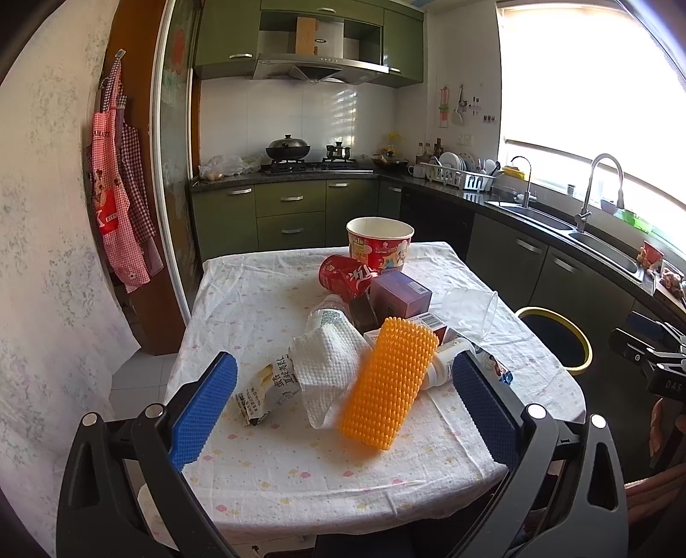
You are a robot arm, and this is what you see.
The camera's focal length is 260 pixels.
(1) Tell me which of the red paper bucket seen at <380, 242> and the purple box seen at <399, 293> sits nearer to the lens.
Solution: The purple box
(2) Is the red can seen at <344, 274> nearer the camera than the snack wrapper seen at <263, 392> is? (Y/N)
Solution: N
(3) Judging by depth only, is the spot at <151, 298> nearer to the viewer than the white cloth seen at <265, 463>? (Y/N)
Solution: N
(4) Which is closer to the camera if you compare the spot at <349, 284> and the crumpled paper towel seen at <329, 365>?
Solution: The crumpled paper towel seen at <329, 365>
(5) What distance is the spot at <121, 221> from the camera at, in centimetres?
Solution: 75.5 cm
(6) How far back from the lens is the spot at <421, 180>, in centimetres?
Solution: 160.7 cm
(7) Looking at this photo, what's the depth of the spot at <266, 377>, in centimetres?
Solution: 26.0 cm
